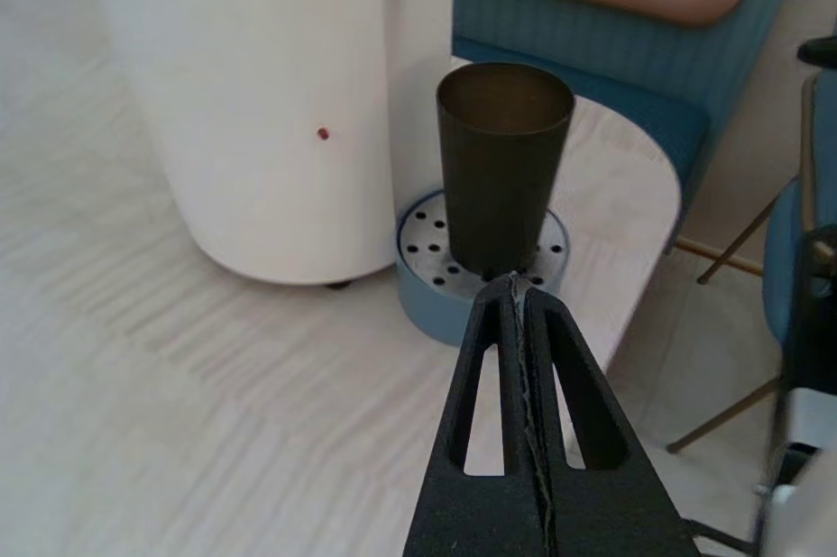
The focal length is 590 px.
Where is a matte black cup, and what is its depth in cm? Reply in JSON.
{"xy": [506, 104], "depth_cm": 35.9}
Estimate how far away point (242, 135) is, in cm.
32.6
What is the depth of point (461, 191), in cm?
33.8
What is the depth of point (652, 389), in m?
1.276
